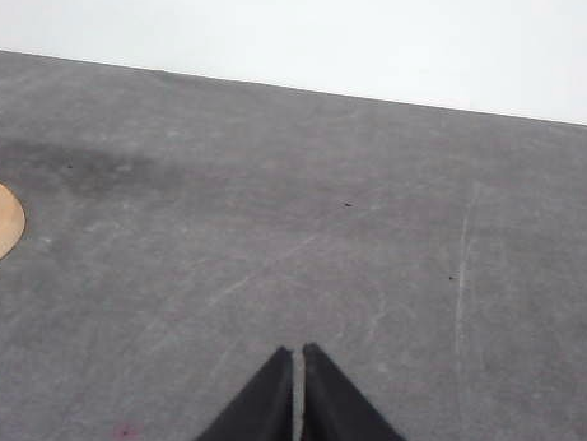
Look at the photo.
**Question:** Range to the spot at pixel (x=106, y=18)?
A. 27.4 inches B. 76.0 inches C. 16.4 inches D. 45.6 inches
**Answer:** A.

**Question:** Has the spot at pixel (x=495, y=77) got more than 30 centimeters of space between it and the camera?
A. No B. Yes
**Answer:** B.

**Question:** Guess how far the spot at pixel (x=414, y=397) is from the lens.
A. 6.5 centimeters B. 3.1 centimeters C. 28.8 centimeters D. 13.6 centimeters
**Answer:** C.

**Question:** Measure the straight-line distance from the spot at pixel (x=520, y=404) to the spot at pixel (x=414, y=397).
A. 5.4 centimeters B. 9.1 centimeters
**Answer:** A.

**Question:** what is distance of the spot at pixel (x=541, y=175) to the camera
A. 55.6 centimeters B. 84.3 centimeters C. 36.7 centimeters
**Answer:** A.

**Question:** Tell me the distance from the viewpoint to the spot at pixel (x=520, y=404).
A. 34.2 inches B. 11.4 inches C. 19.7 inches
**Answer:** B.

